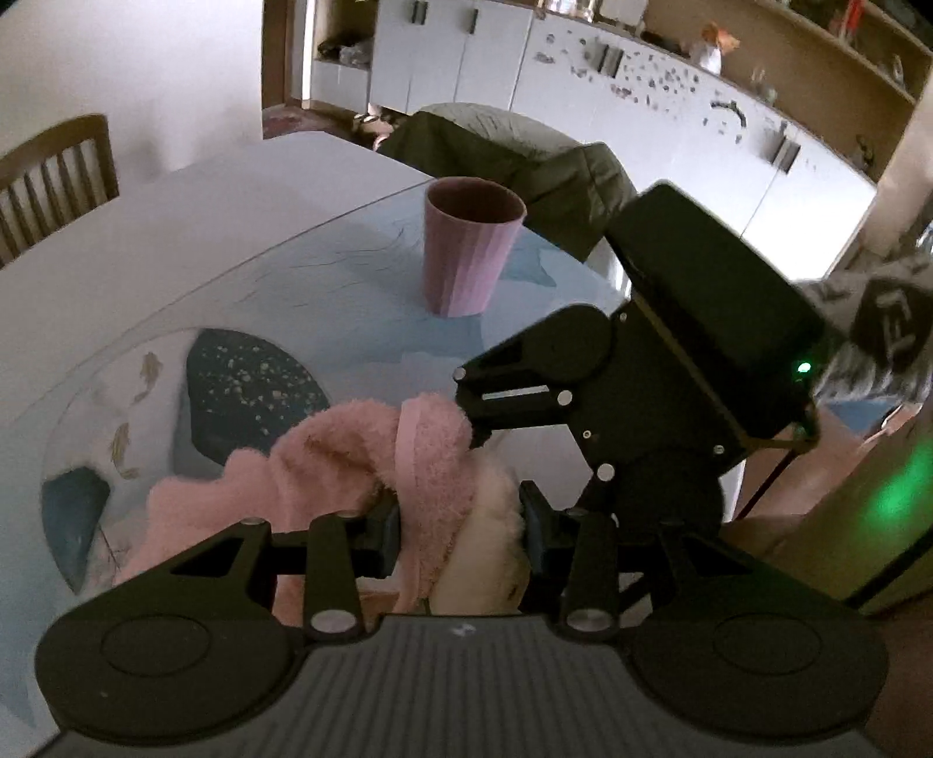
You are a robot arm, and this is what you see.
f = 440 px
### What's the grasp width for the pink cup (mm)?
69 millimetres

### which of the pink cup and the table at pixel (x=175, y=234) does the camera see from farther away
the table

